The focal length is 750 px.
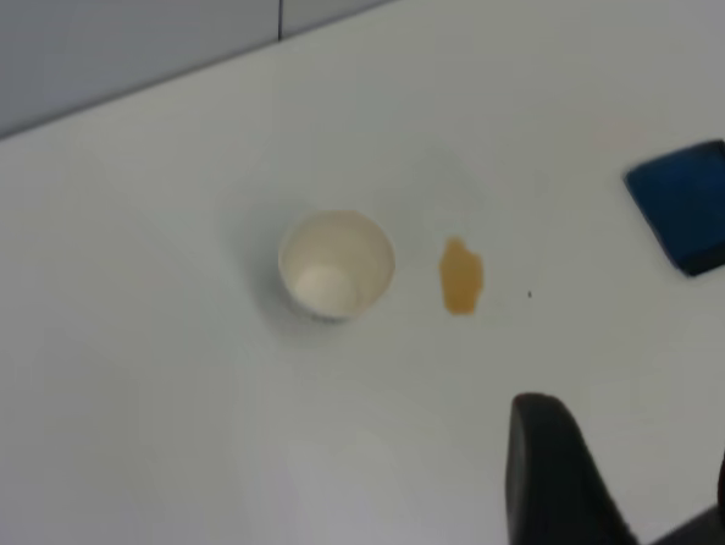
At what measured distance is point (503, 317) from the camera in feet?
2.276

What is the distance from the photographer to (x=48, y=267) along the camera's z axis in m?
0.649

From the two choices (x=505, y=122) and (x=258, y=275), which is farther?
(x=505, y=122)

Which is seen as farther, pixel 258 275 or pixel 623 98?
pixel 623 98

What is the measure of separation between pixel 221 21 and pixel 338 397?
358 mm

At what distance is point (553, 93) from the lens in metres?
0.777

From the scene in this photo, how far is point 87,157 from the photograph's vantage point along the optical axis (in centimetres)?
68.6

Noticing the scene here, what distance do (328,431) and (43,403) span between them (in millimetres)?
233

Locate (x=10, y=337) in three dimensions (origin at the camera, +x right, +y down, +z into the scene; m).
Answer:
(-0.291, 0.054, 0.625)

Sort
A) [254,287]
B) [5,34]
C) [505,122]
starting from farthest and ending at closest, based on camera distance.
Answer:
[505,122] > [254,287] > [5,34]

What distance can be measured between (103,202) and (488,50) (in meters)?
0.414

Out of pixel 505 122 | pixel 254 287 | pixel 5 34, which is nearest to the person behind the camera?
pixel 5 34

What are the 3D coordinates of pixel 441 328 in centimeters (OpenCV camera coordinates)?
(7.2, 5.1, 68.2)

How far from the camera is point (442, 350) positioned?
675 millimetres

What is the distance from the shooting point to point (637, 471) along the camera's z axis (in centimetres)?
66.6

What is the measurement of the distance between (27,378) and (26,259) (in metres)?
0.103

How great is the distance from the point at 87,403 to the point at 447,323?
316 millimetres

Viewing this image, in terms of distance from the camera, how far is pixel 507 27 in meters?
0.794

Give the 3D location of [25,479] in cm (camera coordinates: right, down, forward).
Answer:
(-26.5, 16.3, 59.2)

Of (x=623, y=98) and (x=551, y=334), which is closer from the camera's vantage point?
(x=551, y=334)

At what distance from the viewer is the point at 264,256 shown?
0.678 meters

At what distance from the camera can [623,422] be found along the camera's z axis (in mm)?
679

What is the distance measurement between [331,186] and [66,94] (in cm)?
25.1
